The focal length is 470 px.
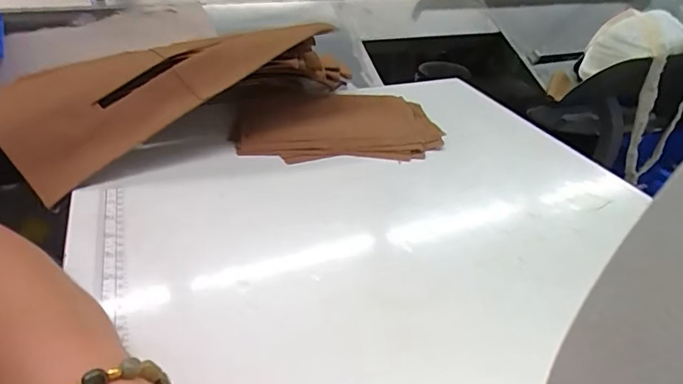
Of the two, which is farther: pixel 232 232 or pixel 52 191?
pixel 232 232

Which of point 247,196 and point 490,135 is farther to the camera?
point 490,135

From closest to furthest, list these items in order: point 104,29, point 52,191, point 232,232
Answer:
point 52,191 < point 232,232 < point 104,29

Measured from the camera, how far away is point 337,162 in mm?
501

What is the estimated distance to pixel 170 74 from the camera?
1.547 ft

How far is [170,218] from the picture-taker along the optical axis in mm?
482

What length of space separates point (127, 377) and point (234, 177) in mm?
264

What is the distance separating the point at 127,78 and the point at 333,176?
23.9 cm

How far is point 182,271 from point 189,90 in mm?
197

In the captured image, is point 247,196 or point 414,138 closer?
point 247,196

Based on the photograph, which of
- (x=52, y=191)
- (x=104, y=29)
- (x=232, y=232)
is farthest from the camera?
(x=104, y=29)

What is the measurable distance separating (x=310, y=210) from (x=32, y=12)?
25.23 inches

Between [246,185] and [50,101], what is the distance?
222mm

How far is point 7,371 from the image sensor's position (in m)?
0.220

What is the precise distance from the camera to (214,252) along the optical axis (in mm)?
512

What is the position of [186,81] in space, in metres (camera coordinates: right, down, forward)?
(-0.157, -0.112, 0.469)

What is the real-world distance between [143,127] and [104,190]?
0.077m

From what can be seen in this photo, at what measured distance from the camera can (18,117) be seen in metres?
0.455

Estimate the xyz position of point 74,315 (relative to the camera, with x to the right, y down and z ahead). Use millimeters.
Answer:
(-147, 68, 256)

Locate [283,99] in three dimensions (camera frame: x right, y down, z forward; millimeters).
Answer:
(-75, -119, 602)

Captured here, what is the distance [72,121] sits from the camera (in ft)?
1.510

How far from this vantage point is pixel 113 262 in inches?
14.01

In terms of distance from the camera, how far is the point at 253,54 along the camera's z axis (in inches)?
19.26
